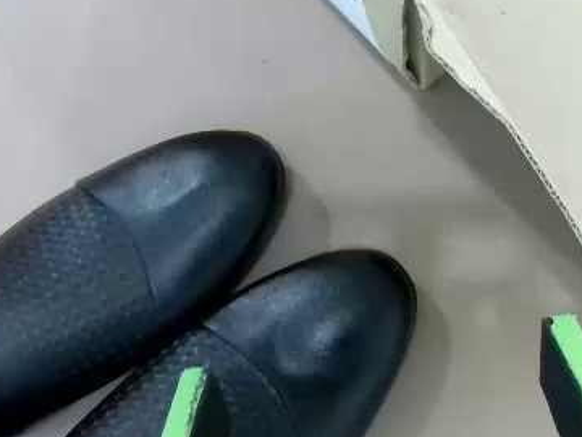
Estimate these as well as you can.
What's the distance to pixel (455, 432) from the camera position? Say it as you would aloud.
Twenty-four centimetres
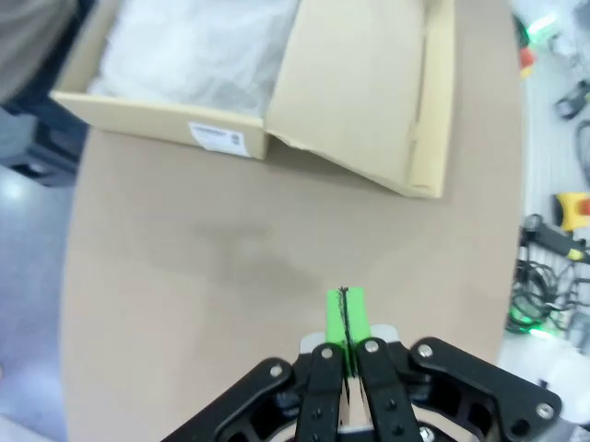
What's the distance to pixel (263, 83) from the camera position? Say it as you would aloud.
Thirty-one centimetres
